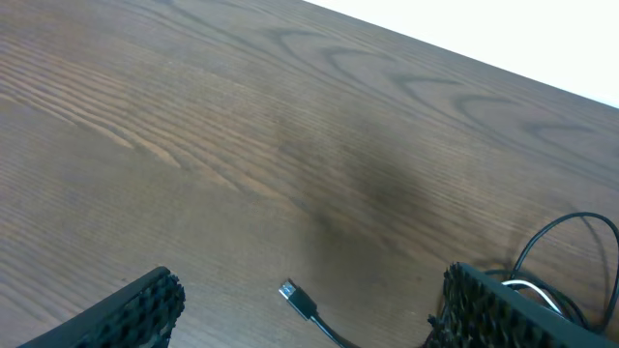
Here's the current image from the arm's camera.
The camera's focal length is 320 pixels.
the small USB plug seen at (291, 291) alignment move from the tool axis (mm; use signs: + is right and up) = (-19, -166)
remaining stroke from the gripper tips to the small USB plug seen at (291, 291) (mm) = 155
